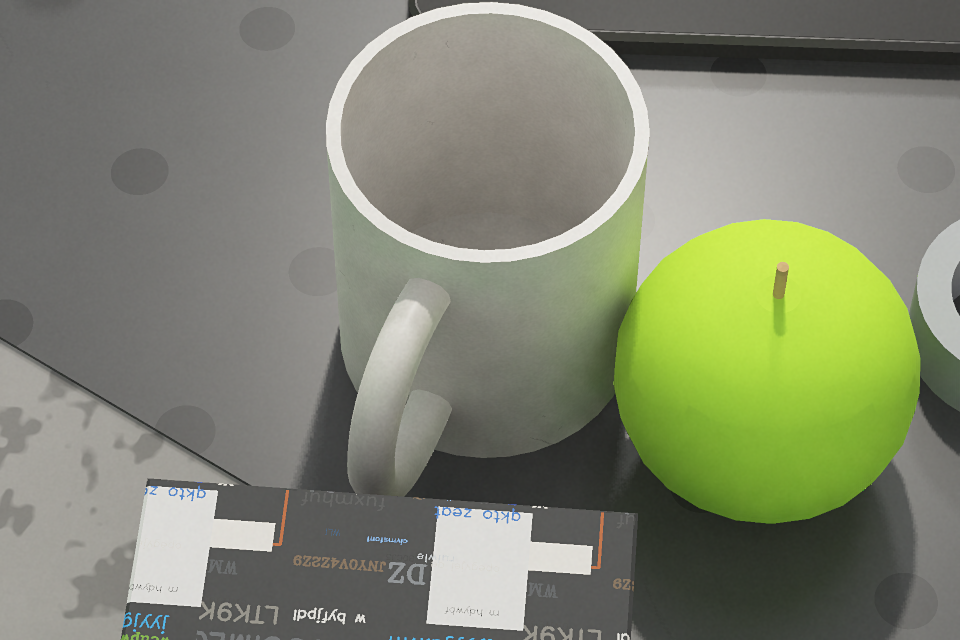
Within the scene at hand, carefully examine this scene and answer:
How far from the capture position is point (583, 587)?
56.5cm

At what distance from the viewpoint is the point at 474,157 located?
66.8 cm

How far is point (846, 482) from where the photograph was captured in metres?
0.614

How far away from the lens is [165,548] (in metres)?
0.569

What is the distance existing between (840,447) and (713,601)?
52mm

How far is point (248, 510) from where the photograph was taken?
0.574 m

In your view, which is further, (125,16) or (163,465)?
(125,16)

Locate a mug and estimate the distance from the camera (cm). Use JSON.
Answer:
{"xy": [481, 175], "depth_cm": 67.4}

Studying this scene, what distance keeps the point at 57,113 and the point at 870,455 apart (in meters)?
0.221

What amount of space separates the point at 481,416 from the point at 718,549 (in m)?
0.060

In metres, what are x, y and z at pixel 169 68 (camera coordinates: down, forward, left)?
(-0.061, 0.715, 0.076)

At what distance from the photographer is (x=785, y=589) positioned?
637mm

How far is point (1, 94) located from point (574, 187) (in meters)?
0.147

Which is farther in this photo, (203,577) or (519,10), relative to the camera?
(519,10)

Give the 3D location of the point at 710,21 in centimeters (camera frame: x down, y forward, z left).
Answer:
(-7.3, 71.2, -5.6)

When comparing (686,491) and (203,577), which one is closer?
(203,577)

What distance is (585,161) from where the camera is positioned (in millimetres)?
653

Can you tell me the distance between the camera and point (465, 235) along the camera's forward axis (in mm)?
683
